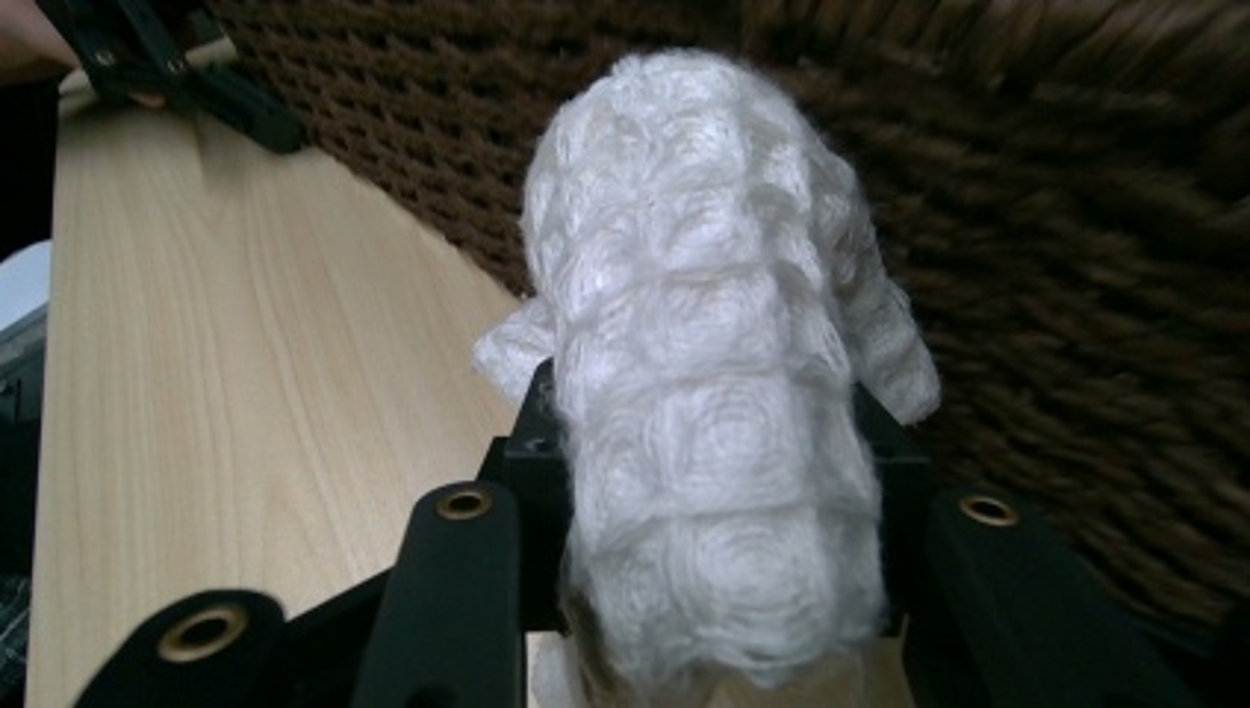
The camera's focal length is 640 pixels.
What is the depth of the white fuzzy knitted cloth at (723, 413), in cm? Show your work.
Actual size: about 6.7 cm
Edge pixels: (596, 83), (817, 656)
Size in pixels = sqrt((817 - 596)^2 + (656 - 83)^2) = 614 px
Distance = focal length * actual size / size in pixels = 640 * 6.7 / 614 = 7.0 cm
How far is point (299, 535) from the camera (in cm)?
17.9
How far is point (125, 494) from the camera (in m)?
0.20
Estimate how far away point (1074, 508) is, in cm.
10.4
